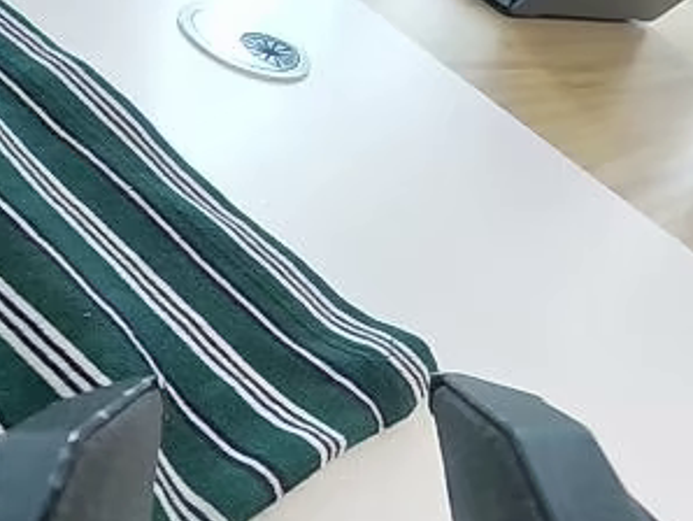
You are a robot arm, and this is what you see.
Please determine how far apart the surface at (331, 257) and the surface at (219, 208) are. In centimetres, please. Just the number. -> 3.9
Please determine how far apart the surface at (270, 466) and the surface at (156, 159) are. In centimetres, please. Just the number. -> 11.8
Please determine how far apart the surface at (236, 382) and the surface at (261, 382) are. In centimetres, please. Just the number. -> 0.7
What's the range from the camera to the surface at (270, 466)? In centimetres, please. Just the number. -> 15.5
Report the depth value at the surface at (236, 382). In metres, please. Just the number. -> 0.171
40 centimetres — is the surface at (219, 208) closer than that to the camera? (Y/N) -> Y.
